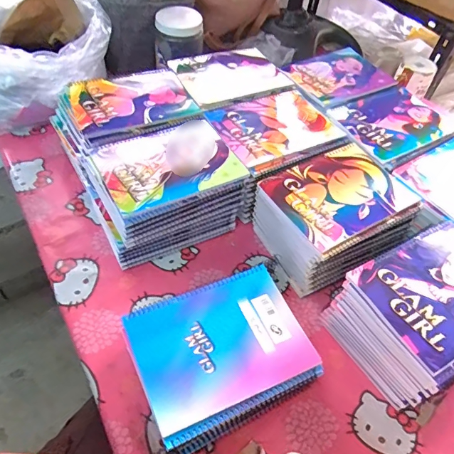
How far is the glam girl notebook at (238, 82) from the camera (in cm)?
80.1
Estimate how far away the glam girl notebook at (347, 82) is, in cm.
84.2
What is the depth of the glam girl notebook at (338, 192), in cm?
62.7
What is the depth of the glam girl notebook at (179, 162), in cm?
62.9
